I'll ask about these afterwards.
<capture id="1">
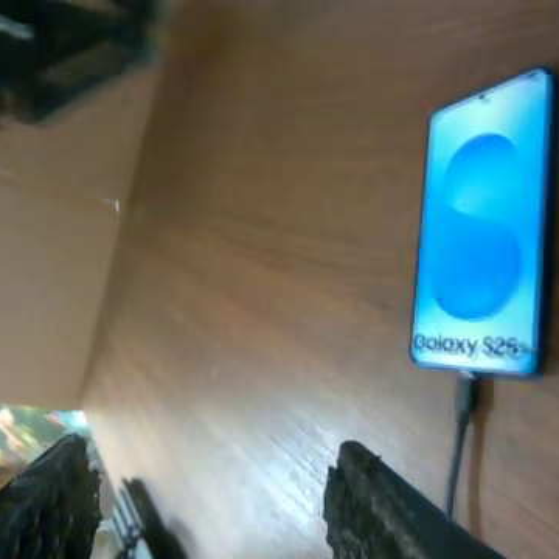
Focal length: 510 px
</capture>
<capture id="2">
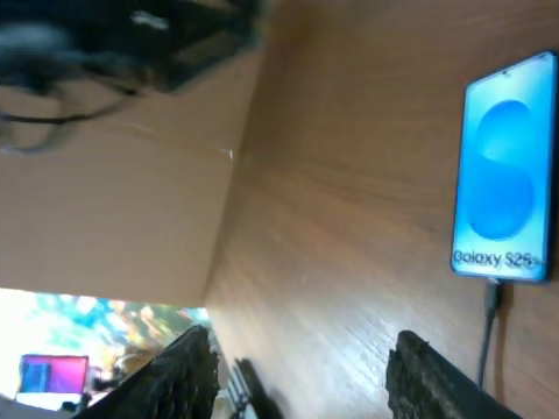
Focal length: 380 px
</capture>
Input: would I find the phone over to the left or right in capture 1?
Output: Right.
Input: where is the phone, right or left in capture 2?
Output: Right.
